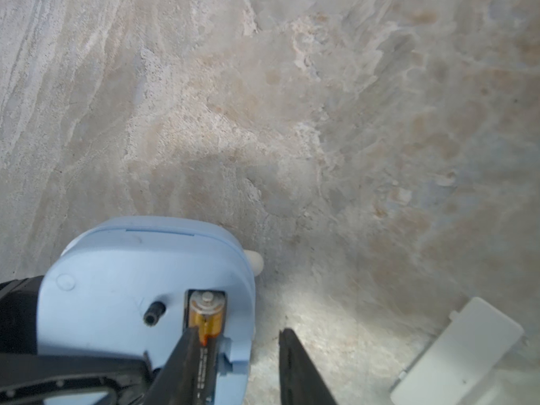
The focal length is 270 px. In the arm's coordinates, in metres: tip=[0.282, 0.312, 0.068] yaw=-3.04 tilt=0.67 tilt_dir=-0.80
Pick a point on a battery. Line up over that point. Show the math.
Battery: pixel (205, 301)
Spot straight below the gripper: (289, 297)
Gap right in the image ≈ -0.019 m
Gap up in the image ≈ 0.011 m
Image right, in the arm's axes = (cos(yaw), sin(yaw)) = (cos(-3.04), sin(-3.04)) = (-0.995, -0.101)
Image up, in the arm's axes = (-sin(yaw), cos(yaw)) = (0.101, -0.995)
Move = gap right × image right + gap up × image up = -0.019 × (-0.995, -0.101) + 0.011 × (0.101, -0.995) = (0.020, -0.009) m
New position = tip + move = (0.282, 0.312) + (0.020, -0.009) = (0.302, 0.303) m
Distance to move = √(0.020² + (-0.009)²) = 0.022 m
Lined up already (within 0.02 m)? 0.022 ≥ 0.02, so no
